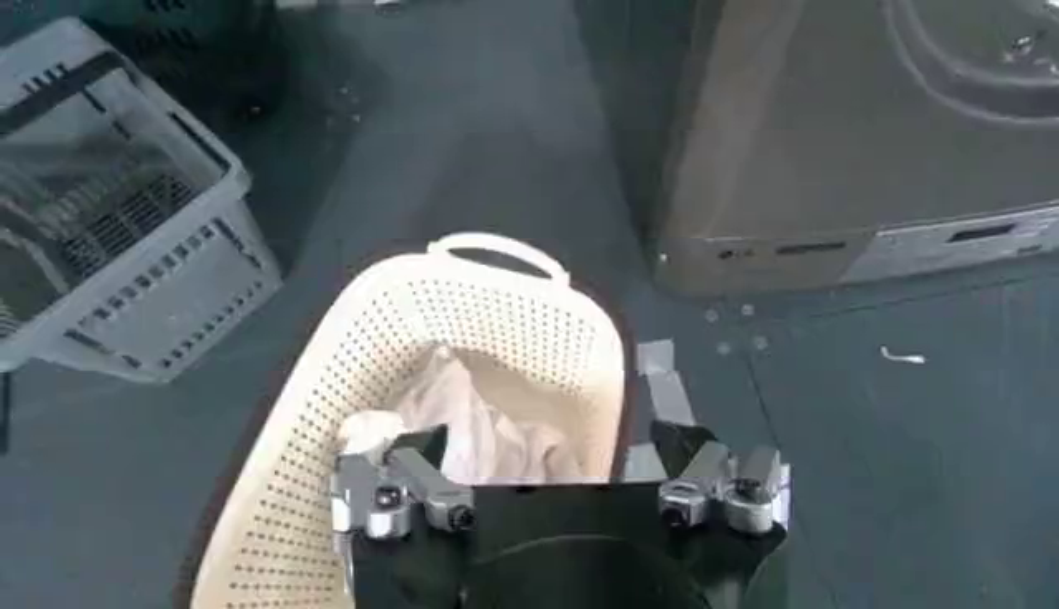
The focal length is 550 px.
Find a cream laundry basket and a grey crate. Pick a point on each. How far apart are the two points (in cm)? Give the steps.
Cream laundry basket: at (316, 431), depth ≈ 49.2 cm
Grey crate: at (115, 232), depth ≈ 73.8 cm
Difference across the image ≈ 42.7 cm
Depth difference = 73.8 − 49.2 = 24.6 cm
Total distance = √(difference across the image² + depth difference²) = √(42.7² + 24.6²) = 49.3 cm
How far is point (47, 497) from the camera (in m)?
0.615
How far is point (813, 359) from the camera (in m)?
0.648
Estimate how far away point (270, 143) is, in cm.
86.3
